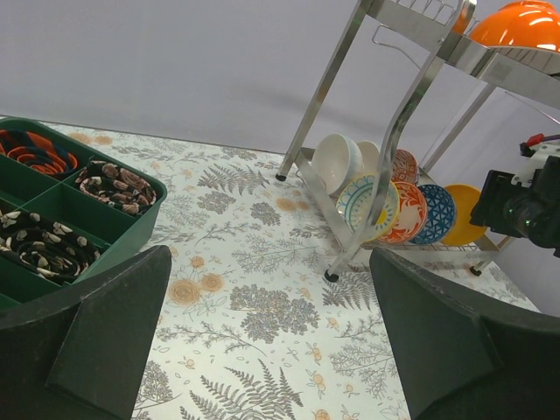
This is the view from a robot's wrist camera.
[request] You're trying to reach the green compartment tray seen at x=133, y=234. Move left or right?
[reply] Left
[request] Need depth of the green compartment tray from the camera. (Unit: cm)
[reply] 40.3 centimeters
